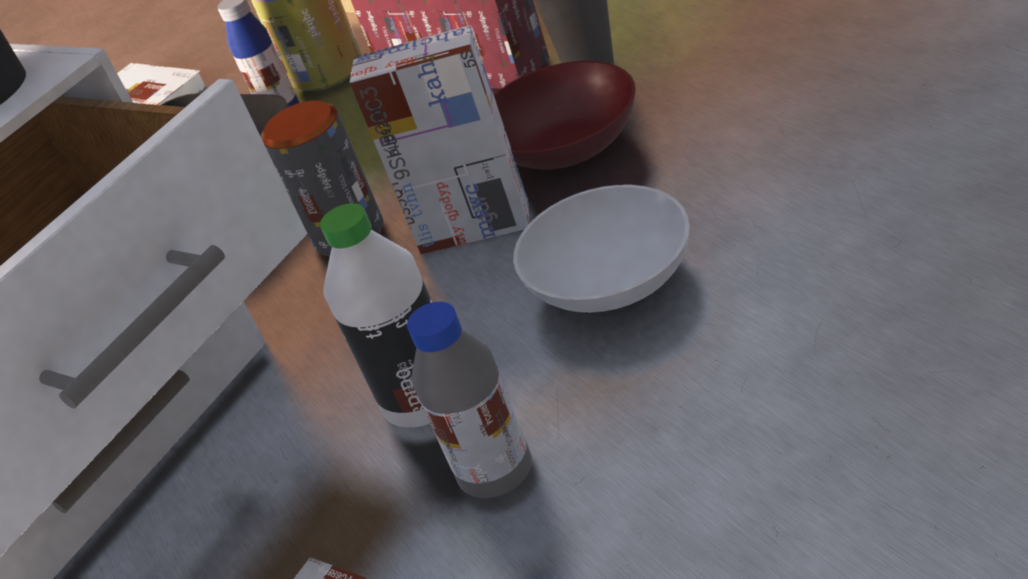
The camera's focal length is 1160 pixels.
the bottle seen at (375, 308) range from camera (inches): 29.4
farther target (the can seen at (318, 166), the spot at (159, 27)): spot at (159, 27)
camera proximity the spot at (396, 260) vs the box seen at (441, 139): spot at (396, 260)
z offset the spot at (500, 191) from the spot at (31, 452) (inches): 12.2
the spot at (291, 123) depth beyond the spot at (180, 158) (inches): 10.6
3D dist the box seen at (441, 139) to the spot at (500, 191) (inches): 2.6
